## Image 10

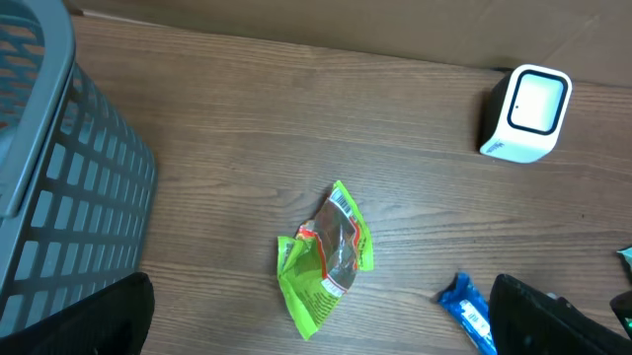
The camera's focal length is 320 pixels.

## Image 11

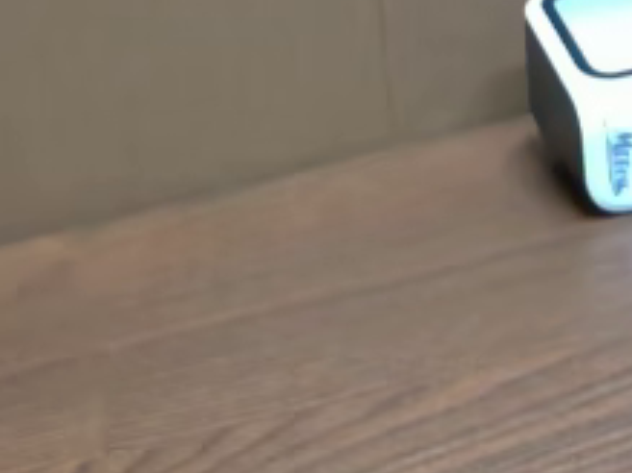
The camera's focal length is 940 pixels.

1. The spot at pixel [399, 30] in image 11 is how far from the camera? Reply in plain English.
The depth of the spot at pixel [399, 30] in image 11 is 24.5 inches.
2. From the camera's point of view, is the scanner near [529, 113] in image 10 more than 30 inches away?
no
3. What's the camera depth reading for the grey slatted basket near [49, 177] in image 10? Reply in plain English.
Along the camera's viewing axis, the grey slatted basket near [49, 177] in image 10 is 9.5 inches out.
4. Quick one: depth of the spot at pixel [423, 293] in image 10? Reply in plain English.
Relative to the camera, the spot at pixel [423, 293] in image 10 sits at a depth of 18.0 inches.
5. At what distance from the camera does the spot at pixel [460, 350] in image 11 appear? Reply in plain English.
Relative to the camera, the spot at pixel [460, 350] in image 11 sits at a depth of 16.8 inches.
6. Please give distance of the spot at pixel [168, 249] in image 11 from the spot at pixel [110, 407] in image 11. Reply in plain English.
The straight-line distance between the spot at pixel [168, 249] in image 11 and the spot at pixel [110, 407] in image 11 is 6.2 inches.
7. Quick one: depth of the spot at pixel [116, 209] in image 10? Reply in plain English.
The spot at pixel [116, 209] in image 10 has a depth from the camera of 13.9 inches.
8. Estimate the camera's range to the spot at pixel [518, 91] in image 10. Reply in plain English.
Judging by eye, the spot at pixel [518, 91] in image 10 is 17.9 inches from the camera.
